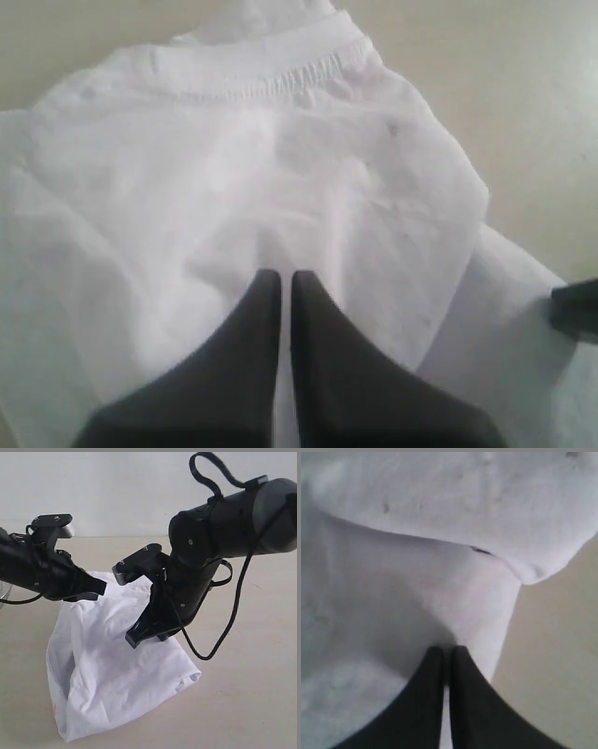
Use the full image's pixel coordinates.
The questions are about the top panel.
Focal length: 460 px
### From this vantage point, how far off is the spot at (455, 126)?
approximately 266 mm

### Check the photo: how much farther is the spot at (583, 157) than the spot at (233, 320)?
approximately 196 mm

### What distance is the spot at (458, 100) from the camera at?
approximately 273 mm

